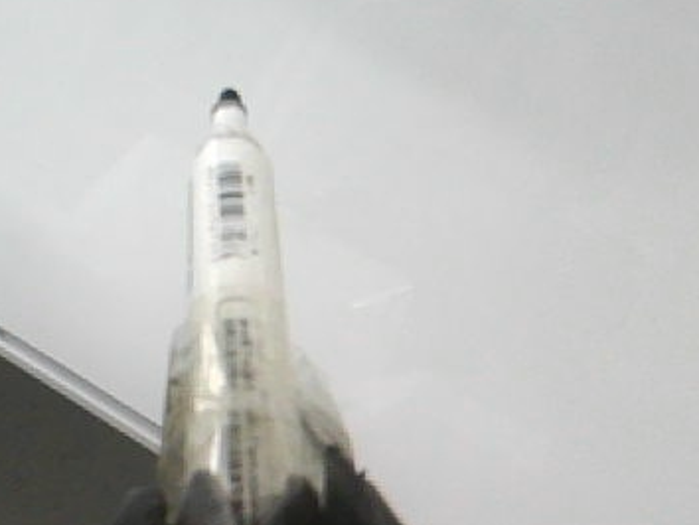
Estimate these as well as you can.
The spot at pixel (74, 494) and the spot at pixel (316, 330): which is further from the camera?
spot at pixel (74, 494)
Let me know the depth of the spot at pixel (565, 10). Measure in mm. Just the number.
351
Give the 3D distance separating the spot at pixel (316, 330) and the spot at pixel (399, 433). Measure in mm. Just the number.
61
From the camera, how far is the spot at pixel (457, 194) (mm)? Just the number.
391
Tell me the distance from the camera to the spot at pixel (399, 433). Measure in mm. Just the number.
449
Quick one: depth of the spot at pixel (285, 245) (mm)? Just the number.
427
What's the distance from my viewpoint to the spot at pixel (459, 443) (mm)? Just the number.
440
